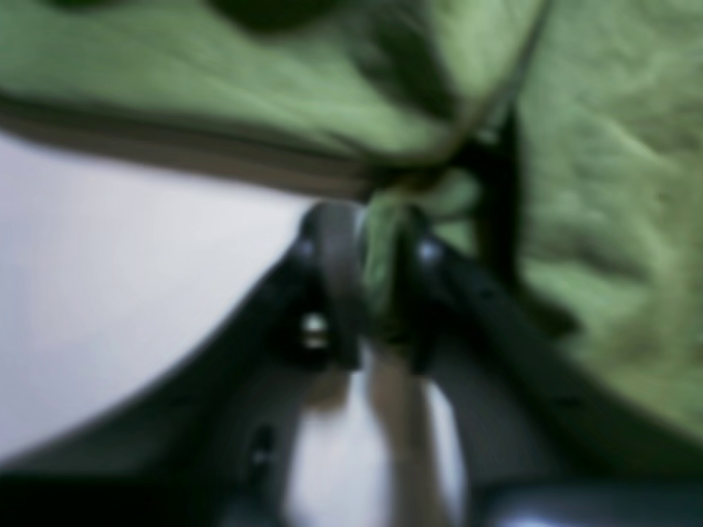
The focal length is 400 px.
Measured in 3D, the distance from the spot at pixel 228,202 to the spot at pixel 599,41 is 10.0 cm.
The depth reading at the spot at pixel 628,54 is 9.0 cm.
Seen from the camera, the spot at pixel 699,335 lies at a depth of 9.6 cm.
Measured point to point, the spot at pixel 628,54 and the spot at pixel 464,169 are 4.6 cm apart.
